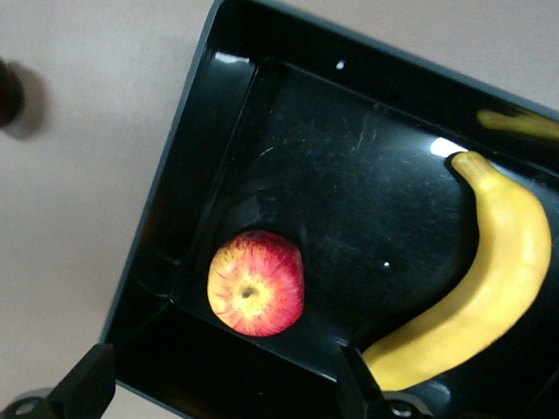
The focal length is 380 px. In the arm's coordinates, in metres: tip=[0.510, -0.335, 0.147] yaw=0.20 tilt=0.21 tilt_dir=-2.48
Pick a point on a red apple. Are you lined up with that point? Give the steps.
Red apple: pixel (256, 296)
Spot straight below the gripper: (257, 295)
Gap right in the picture ≈ -0.001 m
Gap up in the picture ≈ -0.001 m
Picture right, in the arm's axes = (cos(yaw), sin(yaw)) = (cos(0.20), sin(0.20)) = (0.980, 0.199)
Picture up, in the arm's axes = (-sin(yaw), cos(yaw)) = (-0.199, 0.980)
Move = gap right * picture right + gap up * picture up = -0.001 * (0.980, 0.199) + (-0.001) * (-0.199, 0.980) = (-0.001, -0.001) m
New position = tip + move = (0.510, -0.335) + (-0.001, -0.001) = (0.509, -0.336) m
Distance to move = sqrt((-0.001)^2 + (-0.001)^2) = 0.001 m
Lined up (within 0.02 m)? 0.001 < 0.02, so yes
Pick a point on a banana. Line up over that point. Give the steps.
Banana: pixel (491, 298)
Spot straight below the gripper: (257, 295)
Gap right in the picture ≈ 0.149 m
Gap up in the picture ≈ -0.005 m
Picture right, in the arm's axes = (cos(yaw), sin(yaw)) = (cos(0.20), sin(0.20)) = (0.980, 0.199)
Picture up, in the arm's axes = (-sin(yaw), cos(yaw)) = (-0.199, 0.980)
Move = gap right * picture right + gap up * picture up = 0.149 * (0.980, 0.199) + (-0.005) * (-0.199, 0.980) = (0.147, 0.025) m
New position = tip + move = (0.510, -0.335) + (0.147, 0.025) = (0.657, -0.310) m
Distance to move = sqrt(0.147^2 + 0.025^2) = 0.149 m
Lined up before moving (within 0.02 m)? 0.149 >= 0.02, so no
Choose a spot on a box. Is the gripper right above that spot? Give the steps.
Box: pixel (169, 181)
Spot straight below the gripper: (257, 295)
Gap right in the picture ≈ -0.047 m
Gap up in the picture ≈ 0.077 m
Picture right, in the arm's axes = (cos(yaw), sin(yaw)) = (cos(0.20), sin(0.20)) = (0.980, 0.199)
Picture up, in the arm's axes = (-sin(yaw), cos(yaw)) = (-0.199, 0.980)
Move = gap right * picture right + gap up * picture up = -0.047 * (0.980, 0.199) + 0.077 * (-0.199, 0.980) = (-0.061, 0.066) m
New position = tip + move = (0.510, -0.335) + (-0.061, 0.066) = (0.449, -0.269) m
Distance to move = sqrt((-0.061)^2 + 0.066^2) = 0.090 m
Lined up (within 0.02 m)? 0.090 >= 0.02, so no
